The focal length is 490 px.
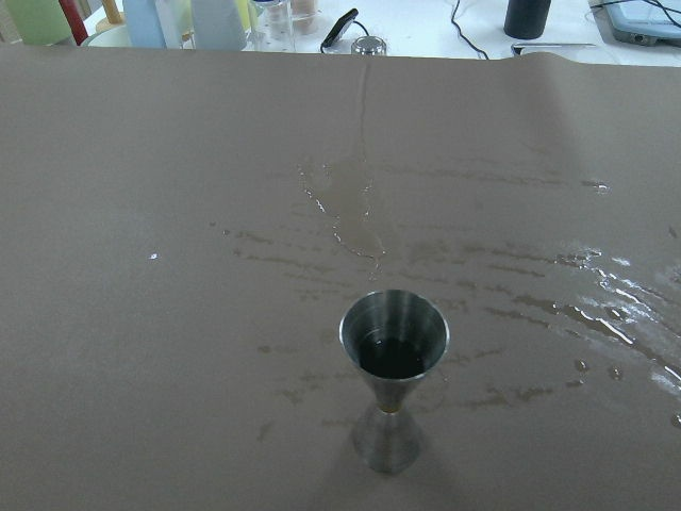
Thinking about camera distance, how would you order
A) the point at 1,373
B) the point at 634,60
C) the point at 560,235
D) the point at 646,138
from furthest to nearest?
the point at 634,60 > the point at 646,138 > the point at 560,235 > the point at 1,373

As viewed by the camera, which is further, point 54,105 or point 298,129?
point 54,105

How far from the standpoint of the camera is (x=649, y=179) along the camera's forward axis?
1.490 feet

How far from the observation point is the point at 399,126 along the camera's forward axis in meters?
0.53

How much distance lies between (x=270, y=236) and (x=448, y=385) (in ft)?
0.63

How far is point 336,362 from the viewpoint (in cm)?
33.6

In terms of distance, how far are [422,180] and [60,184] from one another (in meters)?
0.35

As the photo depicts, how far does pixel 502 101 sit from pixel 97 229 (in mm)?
438

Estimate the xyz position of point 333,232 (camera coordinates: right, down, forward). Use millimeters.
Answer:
(-6, -22, 422)

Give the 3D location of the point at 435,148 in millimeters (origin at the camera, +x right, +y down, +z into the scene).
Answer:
(95, -110, 497)

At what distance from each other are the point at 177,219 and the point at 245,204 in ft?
0.20

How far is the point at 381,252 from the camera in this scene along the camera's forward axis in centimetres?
40.4

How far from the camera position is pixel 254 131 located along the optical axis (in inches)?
20.80

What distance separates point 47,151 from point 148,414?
346 mm

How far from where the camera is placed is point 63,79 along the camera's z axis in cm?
62.4

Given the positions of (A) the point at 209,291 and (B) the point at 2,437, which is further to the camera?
(A) the point at 209,291

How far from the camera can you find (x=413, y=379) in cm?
19.6

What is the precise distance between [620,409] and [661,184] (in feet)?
0.80

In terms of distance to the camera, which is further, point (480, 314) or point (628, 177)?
point (628, 177)

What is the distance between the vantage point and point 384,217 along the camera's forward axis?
1.417ft

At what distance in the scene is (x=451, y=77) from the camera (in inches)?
23.37

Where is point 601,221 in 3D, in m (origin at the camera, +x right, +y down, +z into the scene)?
(0.221, -0.031, 0.419)

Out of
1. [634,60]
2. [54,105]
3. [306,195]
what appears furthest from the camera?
[634,60]
